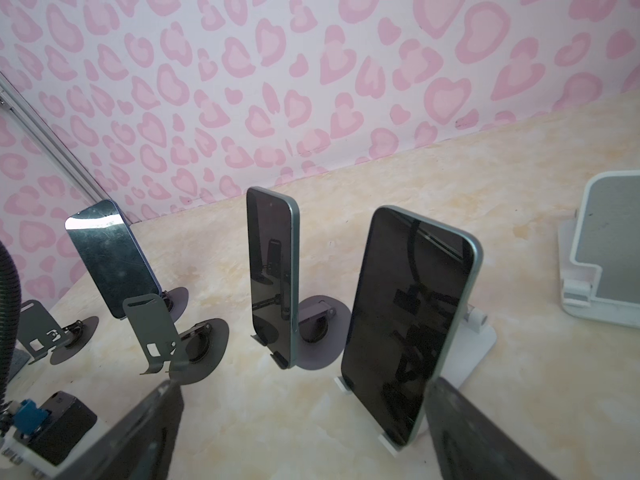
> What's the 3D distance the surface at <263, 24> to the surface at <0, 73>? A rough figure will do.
64 centimeters
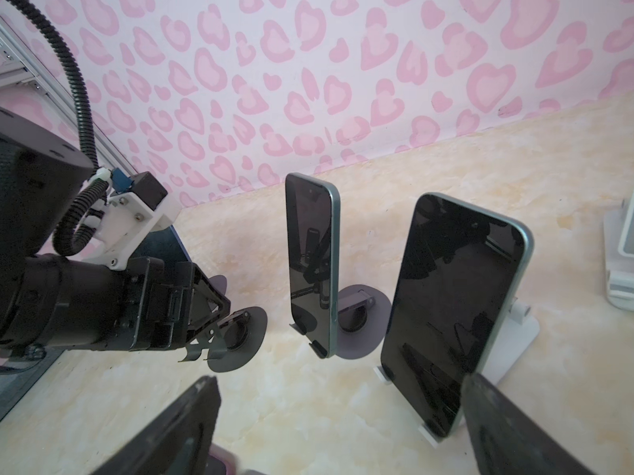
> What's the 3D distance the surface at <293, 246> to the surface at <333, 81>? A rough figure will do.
39 centimeters
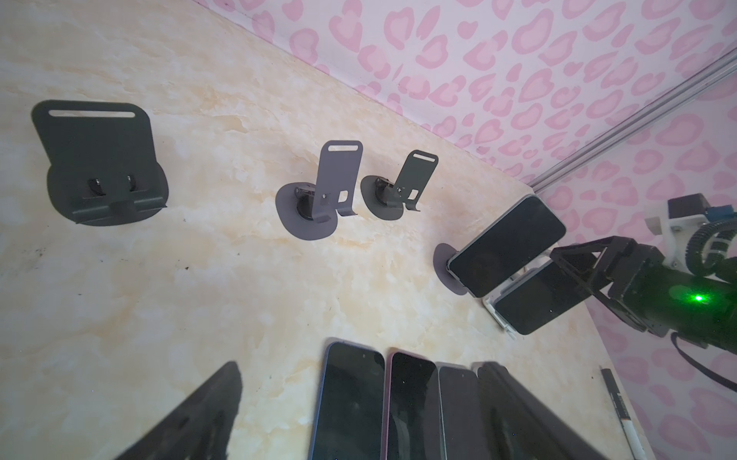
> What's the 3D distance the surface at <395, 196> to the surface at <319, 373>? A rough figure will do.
24 centimeters
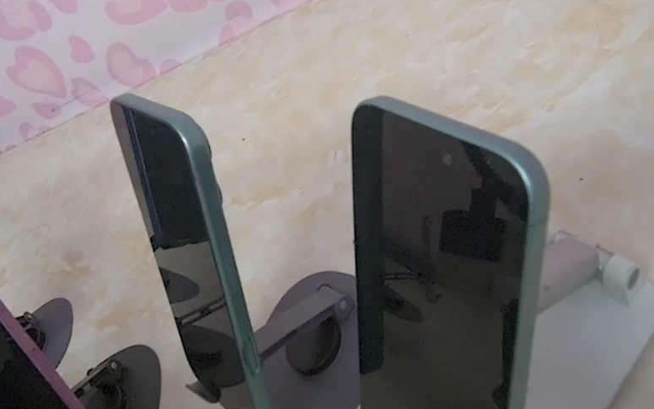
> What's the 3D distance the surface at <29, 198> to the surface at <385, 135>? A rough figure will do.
57 centimeters
